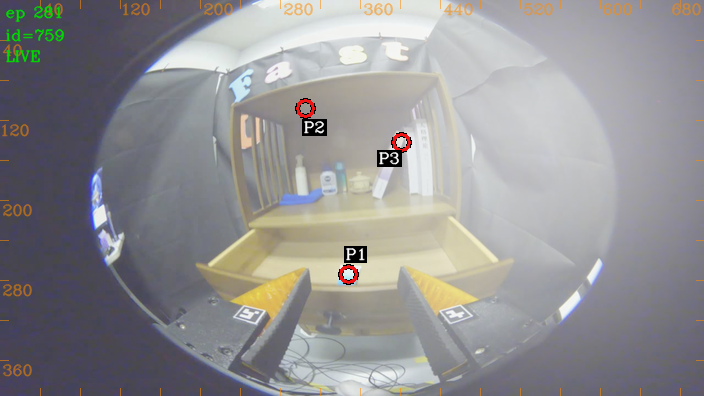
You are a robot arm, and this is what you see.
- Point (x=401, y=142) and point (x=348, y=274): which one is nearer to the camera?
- Point (x=348, y=274).
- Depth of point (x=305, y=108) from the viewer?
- 50.6 centimeters.
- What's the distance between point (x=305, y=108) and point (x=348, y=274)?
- 58.5 centimeters.
